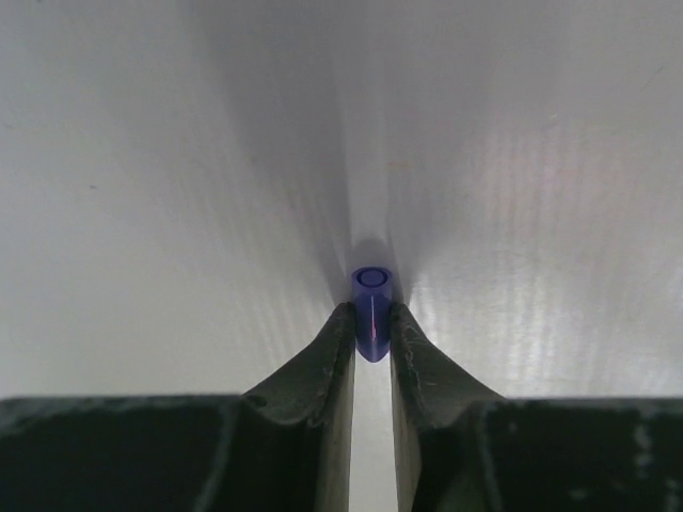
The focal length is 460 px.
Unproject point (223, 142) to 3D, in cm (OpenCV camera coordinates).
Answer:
(-3.0, -2.9, 11.8)

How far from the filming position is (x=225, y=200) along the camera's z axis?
0.129m

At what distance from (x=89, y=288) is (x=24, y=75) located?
0.223 feet

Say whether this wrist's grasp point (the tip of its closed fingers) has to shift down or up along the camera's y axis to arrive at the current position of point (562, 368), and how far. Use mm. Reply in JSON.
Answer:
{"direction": "down", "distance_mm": 22}

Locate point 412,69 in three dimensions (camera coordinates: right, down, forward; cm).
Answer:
(1.6, -4.2, 10.2)

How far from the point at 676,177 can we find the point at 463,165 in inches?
2.14

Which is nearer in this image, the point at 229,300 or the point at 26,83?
the point at 26,83

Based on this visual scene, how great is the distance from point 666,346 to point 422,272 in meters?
0.089

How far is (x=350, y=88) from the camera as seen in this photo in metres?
0.106

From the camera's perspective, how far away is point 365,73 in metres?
0.104

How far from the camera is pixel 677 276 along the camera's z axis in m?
0.128

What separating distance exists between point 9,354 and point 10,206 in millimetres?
74

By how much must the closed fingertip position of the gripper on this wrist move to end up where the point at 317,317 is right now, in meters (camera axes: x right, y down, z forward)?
(-0.018, 0.002, 0.004)

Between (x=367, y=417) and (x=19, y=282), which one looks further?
(x=367, y=417)

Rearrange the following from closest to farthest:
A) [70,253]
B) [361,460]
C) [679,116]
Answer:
1. [679,116]
2. [70,253]
3. [361,460]

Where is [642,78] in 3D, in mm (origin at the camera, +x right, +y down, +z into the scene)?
(67, -40, 97)

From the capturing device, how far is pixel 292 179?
0.401 feet

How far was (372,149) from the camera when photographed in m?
0.114

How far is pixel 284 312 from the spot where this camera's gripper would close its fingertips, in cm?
2.9

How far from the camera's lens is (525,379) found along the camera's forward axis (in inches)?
6.38

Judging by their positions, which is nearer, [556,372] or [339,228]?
[339,228]

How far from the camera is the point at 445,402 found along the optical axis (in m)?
0.072

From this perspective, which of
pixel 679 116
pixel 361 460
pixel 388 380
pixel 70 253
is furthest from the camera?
pixel 361 460

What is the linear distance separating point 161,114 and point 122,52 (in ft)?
0.050

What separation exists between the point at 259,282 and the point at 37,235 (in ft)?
0.220

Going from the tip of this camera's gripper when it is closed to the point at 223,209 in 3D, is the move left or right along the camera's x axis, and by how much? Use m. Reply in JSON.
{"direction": "left", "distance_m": 0.043}

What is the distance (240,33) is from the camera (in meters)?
0.102
